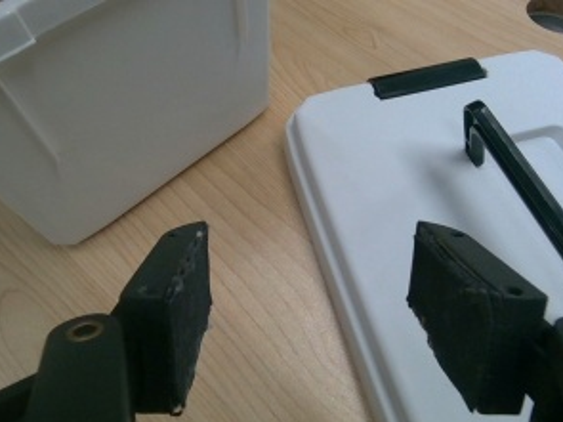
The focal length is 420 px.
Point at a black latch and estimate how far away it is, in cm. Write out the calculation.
Position in the image: (428, 77)
Edges: (374, 89), (481, 67)
Apparent size = √((481 − 374)² + (89 − 67)²) = 109 px
Actual size ≈ 6.8 cm
Depth = focal length × actual size ÷ apparent size = 420 × 6.8 ÷ 109 = 26.2 cm
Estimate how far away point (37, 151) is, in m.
0.160
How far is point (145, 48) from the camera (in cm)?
16.6
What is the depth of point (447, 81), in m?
0.242
